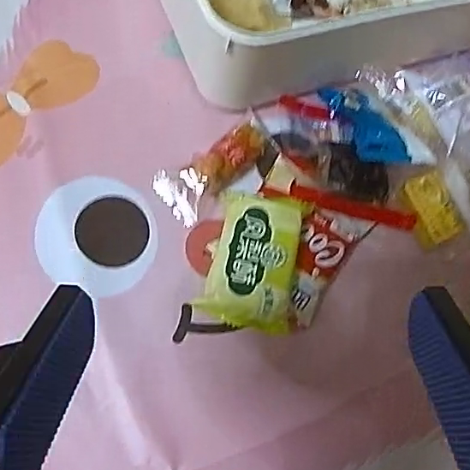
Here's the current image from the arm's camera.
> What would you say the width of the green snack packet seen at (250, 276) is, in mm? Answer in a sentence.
Side to side, the width of the green snack packet seen at (250, 276) is about 41 mm.
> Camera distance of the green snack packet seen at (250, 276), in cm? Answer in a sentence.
From the lens, the green snack packet seen at (250, 276) is about 25.3 cm away.
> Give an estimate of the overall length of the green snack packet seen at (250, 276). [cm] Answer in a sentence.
The physical length of the green snack packet seen at (250, 276) comes to roughly 6.6 cm.
